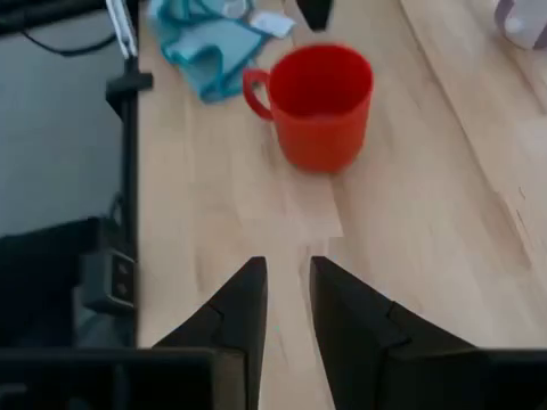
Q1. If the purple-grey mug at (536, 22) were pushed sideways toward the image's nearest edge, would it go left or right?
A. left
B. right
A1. B

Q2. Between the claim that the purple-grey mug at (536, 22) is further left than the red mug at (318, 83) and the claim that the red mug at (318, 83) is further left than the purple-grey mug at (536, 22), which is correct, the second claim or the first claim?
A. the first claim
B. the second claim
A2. B

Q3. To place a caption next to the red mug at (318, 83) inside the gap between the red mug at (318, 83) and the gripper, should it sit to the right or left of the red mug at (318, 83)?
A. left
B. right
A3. A

